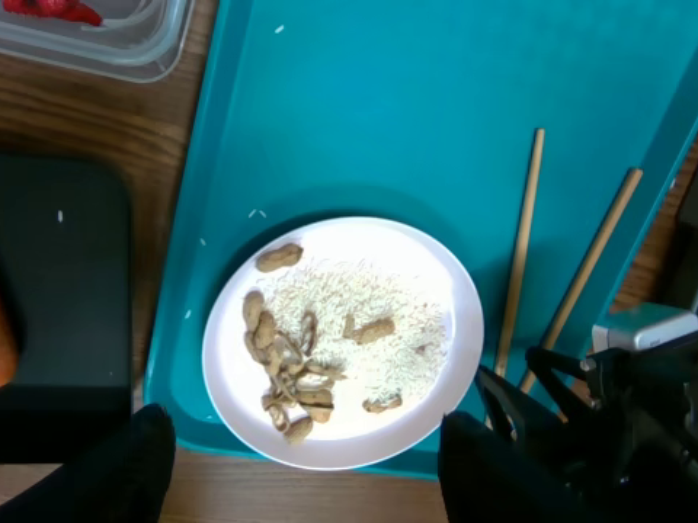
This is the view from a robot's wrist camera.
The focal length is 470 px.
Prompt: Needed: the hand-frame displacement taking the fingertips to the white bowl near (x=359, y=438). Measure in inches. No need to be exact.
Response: right by 2; down by 8; forward by 7

